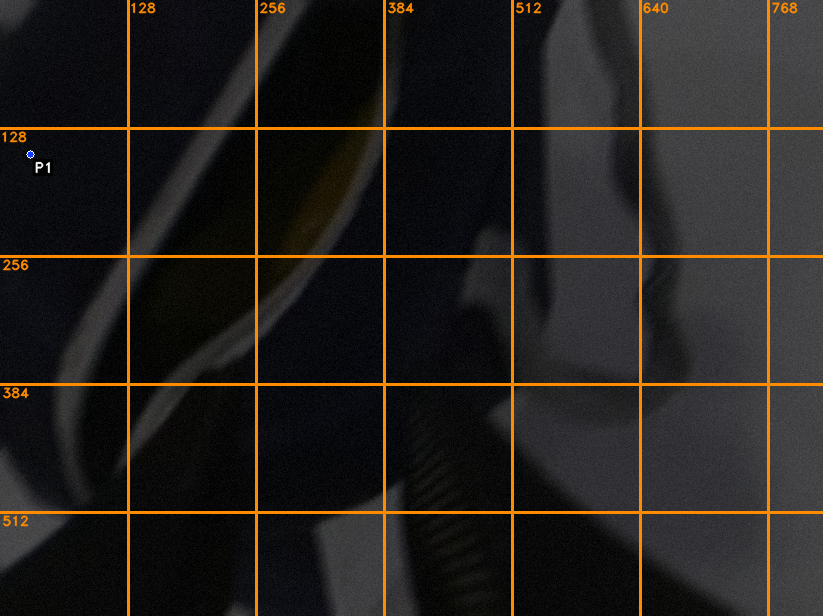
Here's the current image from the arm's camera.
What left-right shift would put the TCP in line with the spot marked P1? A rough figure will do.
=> Left by 66 millimetres
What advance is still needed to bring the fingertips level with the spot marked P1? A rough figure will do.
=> Approximately 94 millimetres
